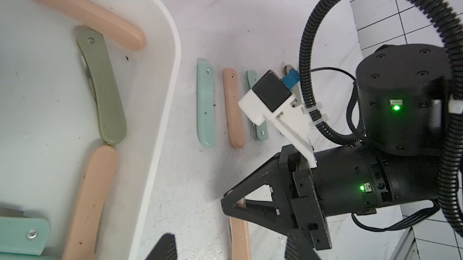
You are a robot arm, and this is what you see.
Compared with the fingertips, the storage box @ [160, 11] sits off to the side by 5 cm to the left.
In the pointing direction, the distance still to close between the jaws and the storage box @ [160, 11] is 15 cm.
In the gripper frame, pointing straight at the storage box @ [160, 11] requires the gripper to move up.
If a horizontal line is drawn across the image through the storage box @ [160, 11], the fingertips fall below it.
